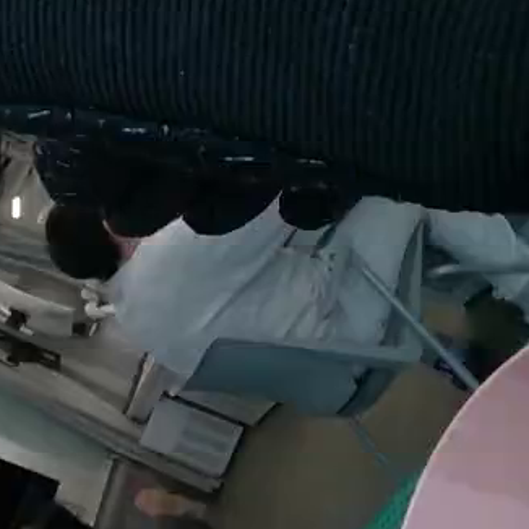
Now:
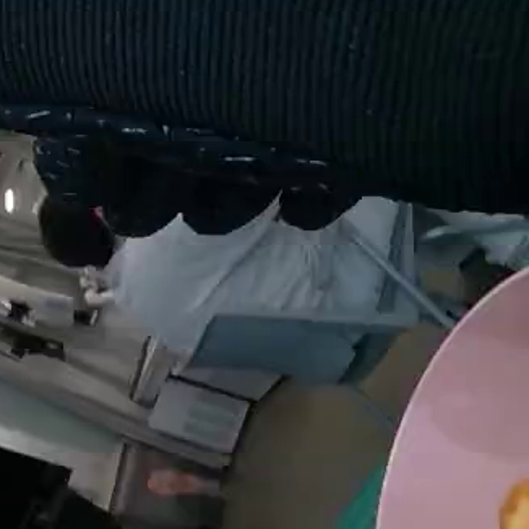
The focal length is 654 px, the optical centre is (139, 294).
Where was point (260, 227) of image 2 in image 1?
[267, 252]
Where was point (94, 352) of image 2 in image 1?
[90, 365]
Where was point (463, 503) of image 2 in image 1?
out of view
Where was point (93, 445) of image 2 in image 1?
[82, 459]
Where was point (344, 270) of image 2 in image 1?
[351, 302]
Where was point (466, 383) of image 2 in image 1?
[493, 439]
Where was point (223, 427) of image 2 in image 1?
[214, 450]
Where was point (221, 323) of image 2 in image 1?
[223, 347]
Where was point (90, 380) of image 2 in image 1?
[84, 393]
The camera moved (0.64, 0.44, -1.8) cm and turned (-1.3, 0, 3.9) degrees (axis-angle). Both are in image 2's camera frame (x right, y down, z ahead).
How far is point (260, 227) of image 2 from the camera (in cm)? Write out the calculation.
Same point in image 1: (267, 252)
Lens distortion: small
Corrected for the turn = (267, 252) rotated by (1.3, 0, -3.9) degrees = (264, 228)
Disparity in x = 264 − 260 = 4 px, too small to triangulate
Estimated depth ≈ 132.3 cm
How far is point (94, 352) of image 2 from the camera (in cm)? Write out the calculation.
Same point in image 1: (90, 365)
Lens distortion: small
Corrected for the turn = (90, 365) rotated by (1.3, 0, -3.9) degrees = (95, 353)
Disparity in x = 95 − 94 = 1 px, too small to triangulate
Estimated depth ≈ 426.2 cm
